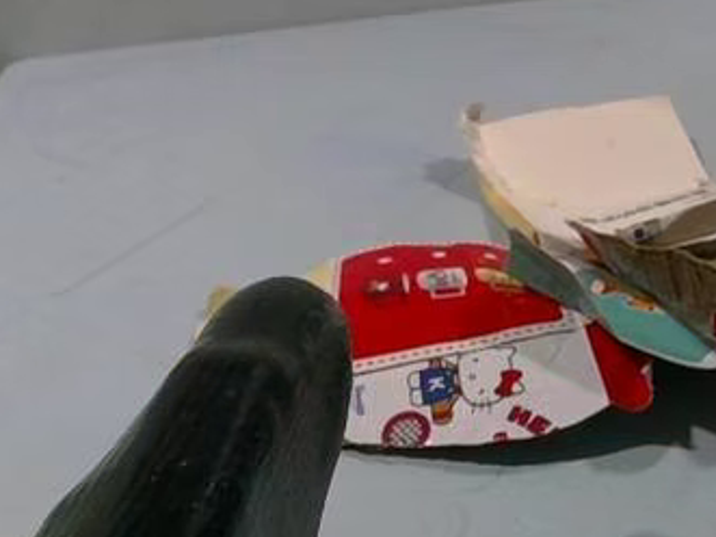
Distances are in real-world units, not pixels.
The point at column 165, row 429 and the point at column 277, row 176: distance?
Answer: 428 millimetres
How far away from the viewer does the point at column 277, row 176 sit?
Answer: 494 millimetres
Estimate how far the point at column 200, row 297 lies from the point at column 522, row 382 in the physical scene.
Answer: 161 millimetres
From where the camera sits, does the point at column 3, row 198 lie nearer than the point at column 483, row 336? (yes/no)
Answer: No
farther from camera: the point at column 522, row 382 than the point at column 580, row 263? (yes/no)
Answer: No
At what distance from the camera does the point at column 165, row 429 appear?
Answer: 72 millimetres
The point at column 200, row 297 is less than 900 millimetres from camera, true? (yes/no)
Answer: Yes
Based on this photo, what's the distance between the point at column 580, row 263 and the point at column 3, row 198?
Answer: 333 millimetres
